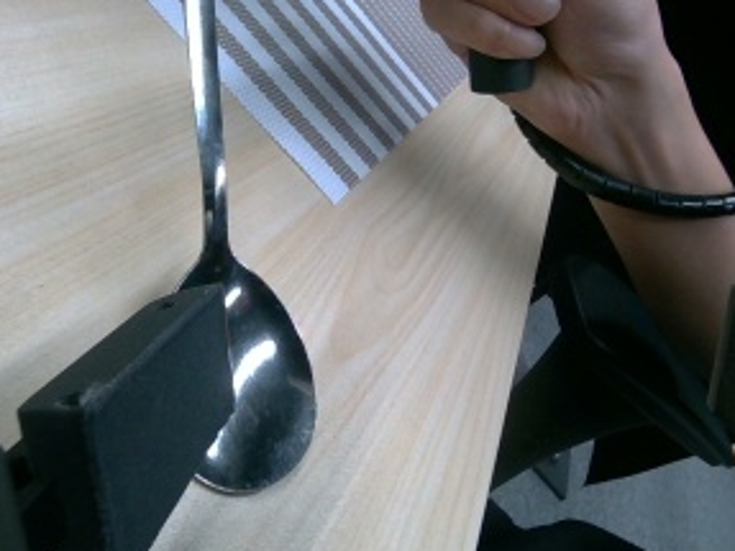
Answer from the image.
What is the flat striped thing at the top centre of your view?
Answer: A striped grey and white mat
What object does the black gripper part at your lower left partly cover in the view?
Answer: A metal spoon
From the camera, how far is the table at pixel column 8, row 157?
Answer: Approximately 12.9 cm.
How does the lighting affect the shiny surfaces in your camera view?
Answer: The light makes bright white reflections on the shiny metal.
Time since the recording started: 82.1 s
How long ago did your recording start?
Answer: 82.1 s
